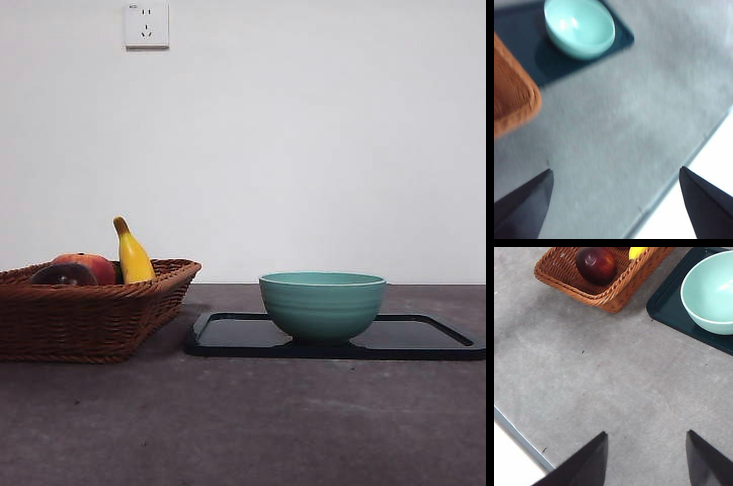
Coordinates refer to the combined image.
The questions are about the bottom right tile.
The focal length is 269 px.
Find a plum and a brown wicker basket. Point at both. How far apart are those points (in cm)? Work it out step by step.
Plum: pixel (596, 264), depth ≈ 43.6 cm
Brown wicker basket: pixel (570, 277), depth ≈ 51.4 cm
Gap in the image plane ≈ 6.5 cm
Depth gap = 51.4 − 43.6 = 7.8 cm
Straight-line distance = √(gap in the image plane² + depth gap²) = √(6.5² + 7.8²) = 10.2 cm
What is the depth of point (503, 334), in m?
0.510
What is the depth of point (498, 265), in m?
0.629
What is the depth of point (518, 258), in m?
0.619
